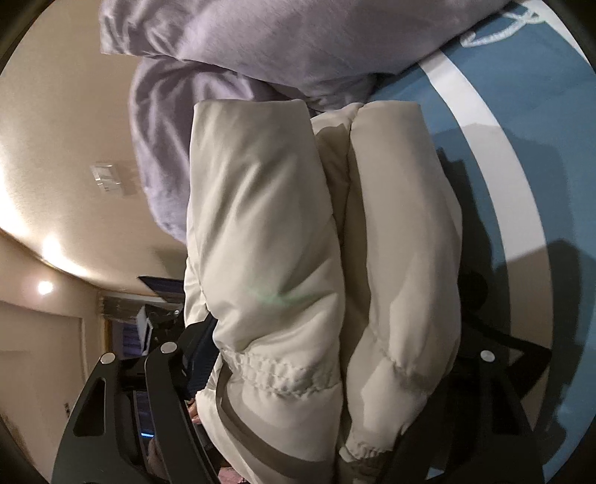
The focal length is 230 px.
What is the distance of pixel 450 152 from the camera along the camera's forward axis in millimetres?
66

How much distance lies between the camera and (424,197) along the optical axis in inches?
2.05

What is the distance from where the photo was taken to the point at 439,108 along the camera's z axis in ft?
0.221

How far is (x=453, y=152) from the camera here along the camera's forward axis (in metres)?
0.064

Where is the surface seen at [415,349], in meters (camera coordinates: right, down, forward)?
(0.033, 0.029, 0.050)

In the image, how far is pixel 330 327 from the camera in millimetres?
64

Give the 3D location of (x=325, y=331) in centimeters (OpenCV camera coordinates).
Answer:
(0.9, 2.7, 6.3)

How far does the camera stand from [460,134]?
0.196ft

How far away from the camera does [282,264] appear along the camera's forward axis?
64mm

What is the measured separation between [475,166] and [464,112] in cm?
2.3

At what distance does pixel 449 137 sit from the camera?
0.213 feet

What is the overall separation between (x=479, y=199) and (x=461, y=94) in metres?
0.043

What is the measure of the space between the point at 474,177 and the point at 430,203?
0.029 metres

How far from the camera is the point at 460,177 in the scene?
0.208 ft

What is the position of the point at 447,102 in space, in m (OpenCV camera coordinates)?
(0.062, -0.056, 0.063)
